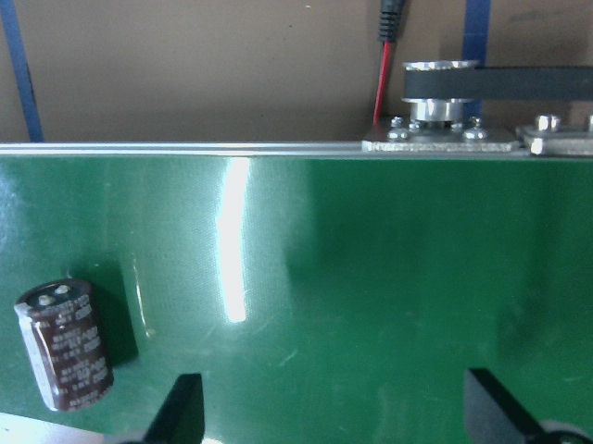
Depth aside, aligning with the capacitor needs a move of eleven centimetres to the left and two centimetres up.
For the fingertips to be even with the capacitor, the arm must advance two centimetres.
